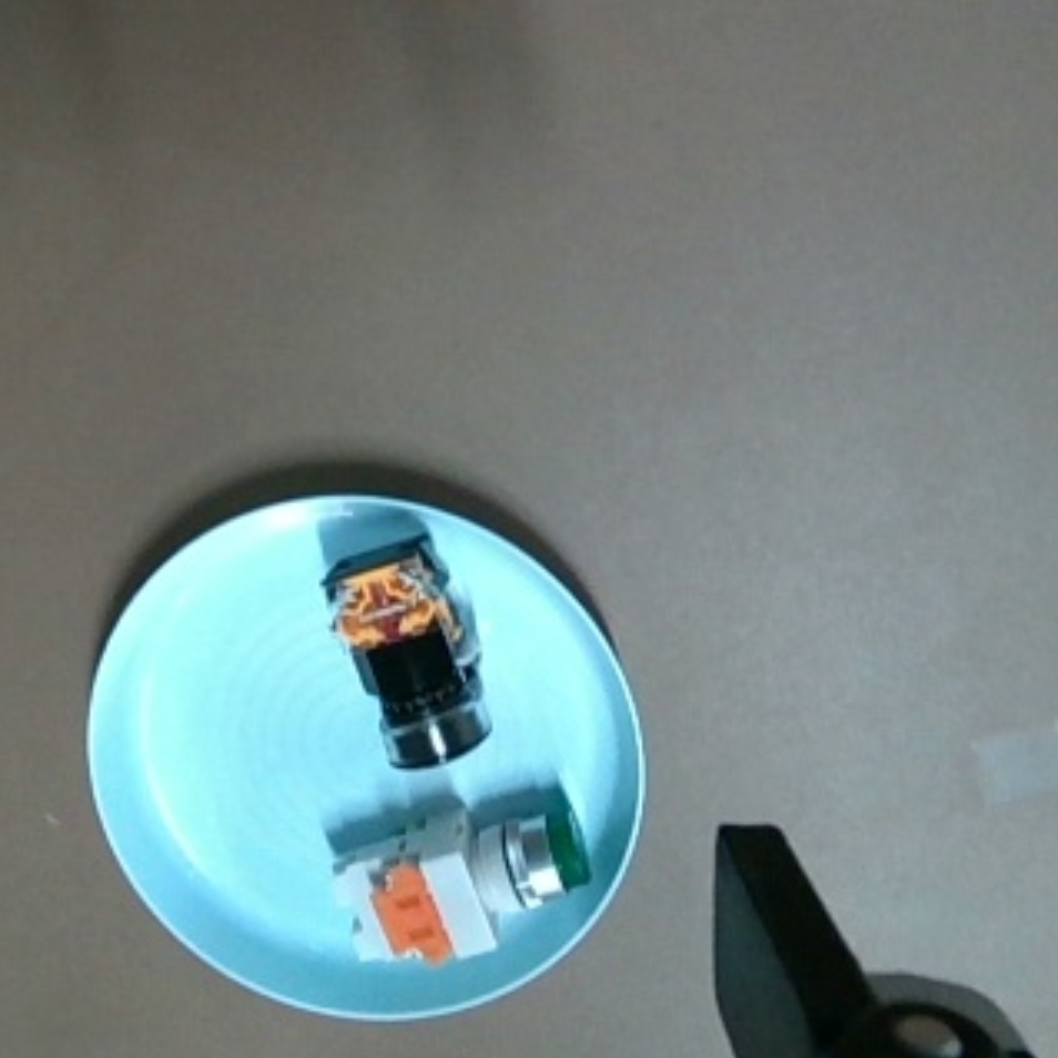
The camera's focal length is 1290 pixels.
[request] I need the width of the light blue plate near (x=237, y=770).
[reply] around 7.2 inches
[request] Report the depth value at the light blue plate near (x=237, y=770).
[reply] around 17.4 inches
